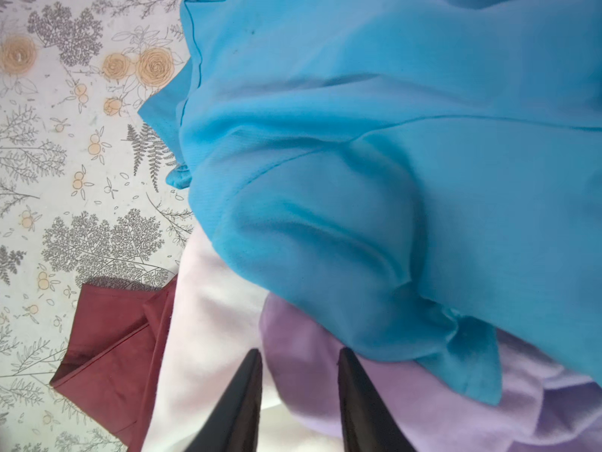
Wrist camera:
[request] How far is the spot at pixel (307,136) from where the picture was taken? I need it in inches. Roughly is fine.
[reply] about 5 inches
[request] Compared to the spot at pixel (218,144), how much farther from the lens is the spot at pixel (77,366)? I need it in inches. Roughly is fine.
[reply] about 4 inches
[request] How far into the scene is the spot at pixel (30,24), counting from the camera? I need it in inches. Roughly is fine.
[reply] about 10 inches
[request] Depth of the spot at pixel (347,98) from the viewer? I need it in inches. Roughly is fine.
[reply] about 4 inches
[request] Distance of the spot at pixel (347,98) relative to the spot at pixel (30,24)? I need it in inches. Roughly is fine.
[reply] about 14 inches
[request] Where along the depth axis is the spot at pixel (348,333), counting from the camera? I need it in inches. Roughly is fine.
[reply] about 4 inches
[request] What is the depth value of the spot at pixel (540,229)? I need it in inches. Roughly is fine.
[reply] about 4 inches
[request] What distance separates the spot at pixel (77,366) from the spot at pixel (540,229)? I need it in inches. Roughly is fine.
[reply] about 14 inches
